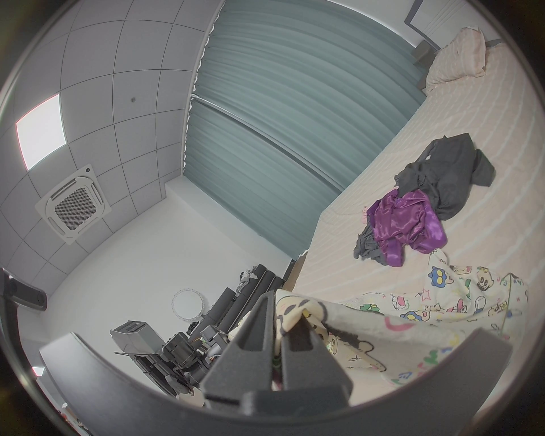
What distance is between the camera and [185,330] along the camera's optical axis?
1.618m

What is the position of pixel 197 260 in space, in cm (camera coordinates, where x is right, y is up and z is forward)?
(-129.0, -73.5, 232.1)

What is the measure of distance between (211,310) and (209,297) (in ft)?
1.357

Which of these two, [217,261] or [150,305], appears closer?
[150,305]

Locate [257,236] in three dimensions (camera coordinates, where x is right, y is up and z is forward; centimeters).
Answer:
(-27.6, -33.3, 267.6)

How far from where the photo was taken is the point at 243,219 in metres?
2.688

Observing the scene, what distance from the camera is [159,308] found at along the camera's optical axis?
5.319 ft

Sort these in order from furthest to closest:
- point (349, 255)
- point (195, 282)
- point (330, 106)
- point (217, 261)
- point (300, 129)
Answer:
1. point (217, 261)
2. point (195, 282)
3. point (300, 129)
4. point (330, 106)
5. point (349, 255)

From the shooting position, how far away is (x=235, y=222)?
265.3 centimetres

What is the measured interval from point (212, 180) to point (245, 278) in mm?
1789

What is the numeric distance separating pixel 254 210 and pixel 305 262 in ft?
5.181

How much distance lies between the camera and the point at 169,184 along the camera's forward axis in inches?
98.38

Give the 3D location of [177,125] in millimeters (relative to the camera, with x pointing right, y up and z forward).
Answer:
(-1531, 1492, 1871)

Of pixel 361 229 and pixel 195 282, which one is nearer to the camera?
pixel 361 229

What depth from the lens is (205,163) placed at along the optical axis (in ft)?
7.625

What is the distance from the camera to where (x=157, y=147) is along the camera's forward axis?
5.940 ft

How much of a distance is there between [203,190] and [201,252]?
1217 mm

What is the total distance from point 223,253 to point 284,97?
255.2 cm

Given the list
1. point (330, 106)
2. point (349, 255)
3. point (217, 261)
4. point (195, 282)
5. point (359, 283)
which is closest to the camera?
point (359, 283)

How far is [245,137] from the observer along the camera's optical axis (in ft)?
5.730

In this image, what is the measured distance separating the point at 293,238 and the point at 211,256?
147.0 cm

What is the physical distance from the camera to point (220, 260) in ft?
8.202
